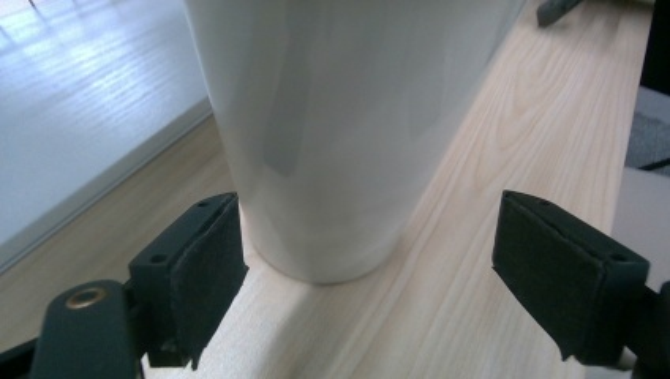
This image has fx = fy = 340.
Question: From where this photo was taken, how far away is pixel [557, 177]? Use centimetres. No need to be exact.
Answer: 23 cm.

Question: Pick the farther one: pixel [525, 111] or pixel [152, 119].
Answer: Pixel [525, 111].

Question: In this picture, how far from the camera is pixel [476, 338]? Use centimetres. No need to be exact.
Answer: 16 cm.

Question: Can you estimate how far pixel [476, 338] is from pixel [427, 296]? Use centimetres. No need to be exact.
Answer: 3 cm.

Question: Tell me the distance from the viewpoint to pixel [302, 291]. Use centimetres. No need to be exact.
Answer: 17 cm.

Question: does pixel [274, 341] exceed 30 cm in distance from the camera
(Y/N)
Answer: N.

